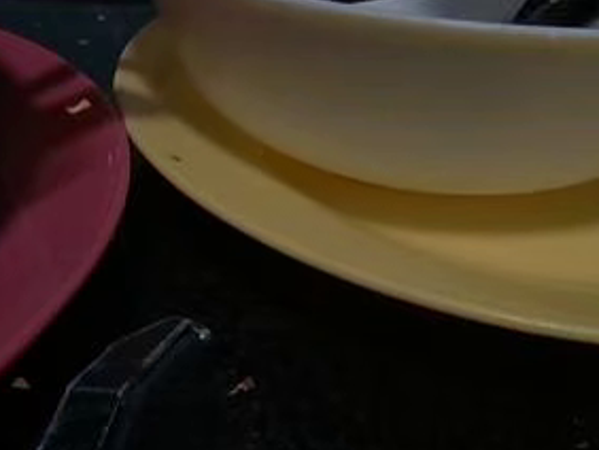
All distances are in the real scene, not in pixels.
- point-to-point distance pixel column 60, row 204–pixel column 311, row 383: 5 cm.
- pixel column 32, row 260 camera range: 14 cm.
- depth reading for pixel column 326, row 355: 15 cm.
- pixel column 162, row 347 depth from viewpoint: 9 cm.
